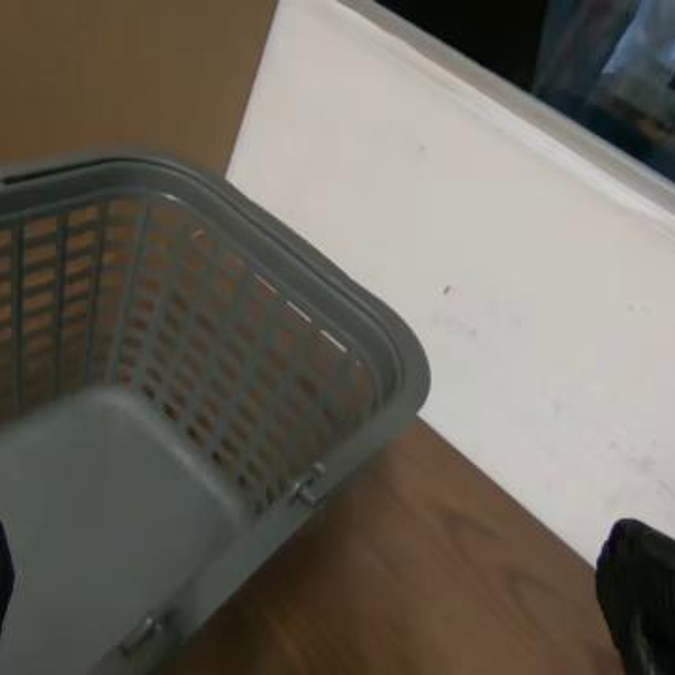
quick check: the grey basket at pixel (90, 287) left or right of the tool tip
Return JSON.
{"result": "left"}
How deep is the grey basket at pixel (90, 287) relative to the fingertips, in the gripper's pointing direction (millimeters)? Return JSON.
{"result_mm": 394}
